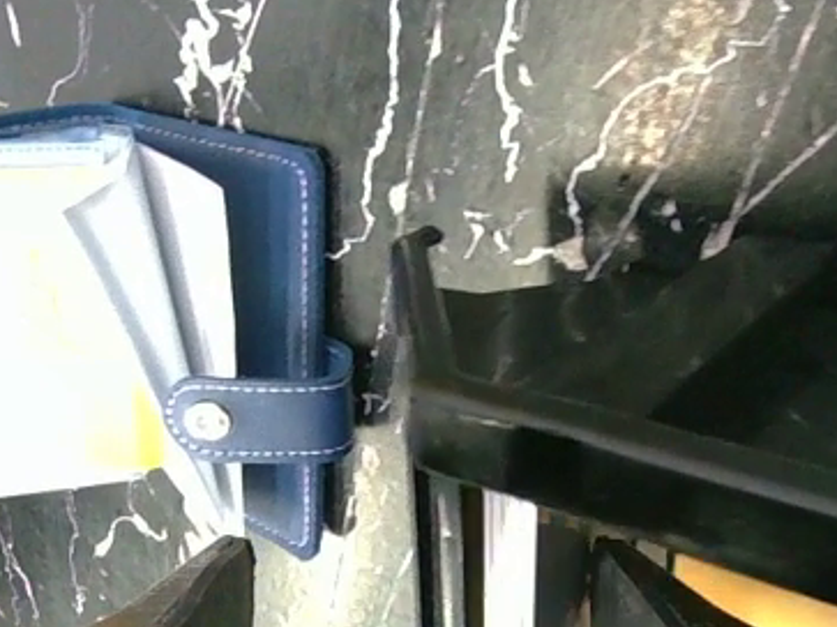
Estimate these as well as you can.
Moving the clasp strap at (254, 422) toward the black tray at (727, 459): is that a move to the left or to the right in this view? right
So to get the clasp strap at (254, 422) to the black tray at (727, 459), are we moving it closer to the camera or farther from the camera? closer
